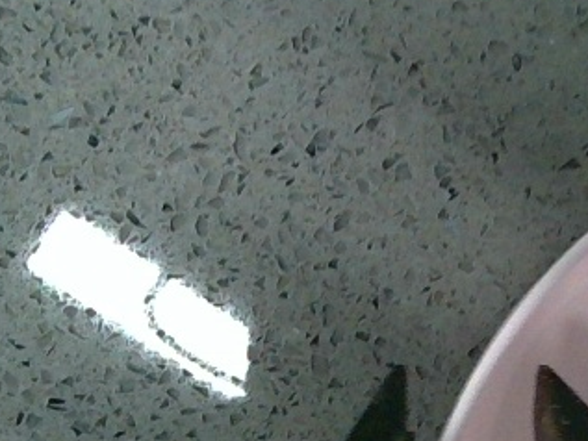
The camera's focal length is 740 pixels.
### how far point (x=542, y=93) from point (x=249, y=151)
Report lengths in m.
0.052 meters.

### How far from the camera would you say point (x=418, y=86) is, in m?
0.128 meters.

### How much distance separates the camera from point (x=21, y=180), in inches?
5.3 inches.

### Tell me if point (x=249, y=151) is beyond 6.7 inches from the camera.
No.

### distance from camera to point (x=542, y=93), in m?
0.126 meters.

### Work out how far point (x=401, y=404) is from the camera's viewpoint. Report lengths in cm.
8.9 centimeters.

